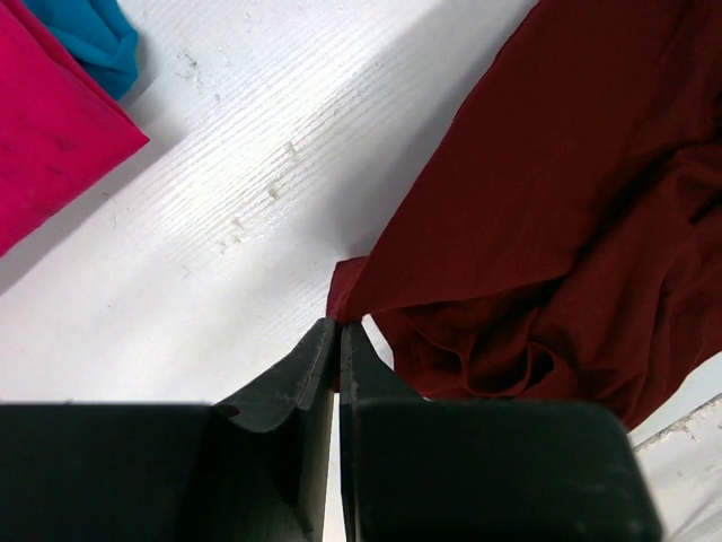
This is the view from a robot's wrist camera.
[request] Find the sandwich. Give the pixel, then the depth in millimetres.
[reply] There isn't a sandwich in this view.
[request] is there a maroon cloth here
Reply YES or NO.
[reply] YES.
[request] Give a pixel on a pink shirt, and its distance along the optical axis in millimetres.
[reply] (x=45, y=147), 202 millimeters
